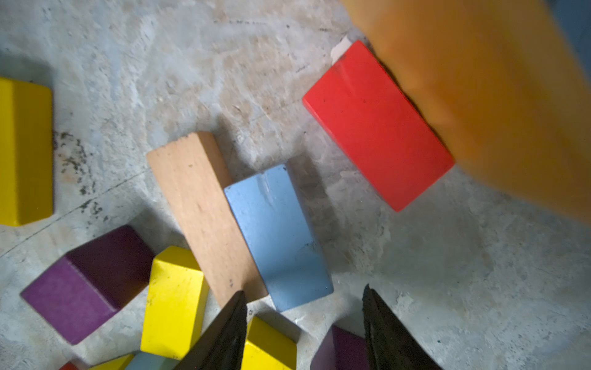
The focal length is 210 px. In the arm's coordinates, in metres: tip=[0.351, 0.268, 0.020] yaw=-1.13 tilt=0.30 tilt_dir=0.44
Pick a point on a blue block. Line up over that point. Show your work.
Blue block: pixel (263, 199)
Where the gripper would land: (301, 301)
Offset right in the image ≈ -0.017 m
Offset up in the image ≈ 0.044 m
Image right, in the arm's axes = (cos(yaw), sin(yaw)) = (cos(-1.13), sin(-1.13)) = (0.427, -0.904)
Image up, in the arm's axes = (-sin(yaw), cos(yaw)) = (0.904, 0.427)
Move = offset right * image right + offset up * image up = -0.017 * (0.427, -0.904) + 0.044 * (0.904, 0.427) = (0.033, 0.034) m
Goal = tip + move = (0.351, 0.268) + (0.033, 0.034) = (0.384, 0.302) m
Length of the move = sqrt(0.033^2 + 0.034^2) = 0.047 m
Lined up before moving (within 0.02 m)? 0.047 >= 0.02, so no
